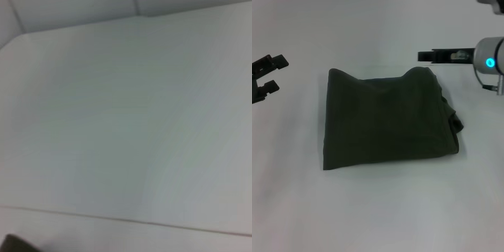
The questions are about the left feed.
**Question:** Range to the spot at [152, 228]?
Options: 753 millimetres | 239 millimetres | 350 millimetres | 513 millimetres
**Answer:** 350 millimetres

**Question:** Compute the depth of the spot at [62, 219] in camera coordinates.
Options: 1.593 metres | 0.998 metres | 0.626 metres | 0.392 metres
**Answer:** 0.392 metres

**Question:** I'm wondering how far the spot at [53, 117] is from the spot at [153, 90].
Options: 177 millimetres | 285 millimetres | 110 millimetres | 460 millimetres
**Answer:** 177 millimetres

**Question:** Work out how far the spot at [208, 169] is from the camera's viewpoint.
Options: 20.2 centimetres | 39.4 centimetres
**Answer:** 39.4 centimetres

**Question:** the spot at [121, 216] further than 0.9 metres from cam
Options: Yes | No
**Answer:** No

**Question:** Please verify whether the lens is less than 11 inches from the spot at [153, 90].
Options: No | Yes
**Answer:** No

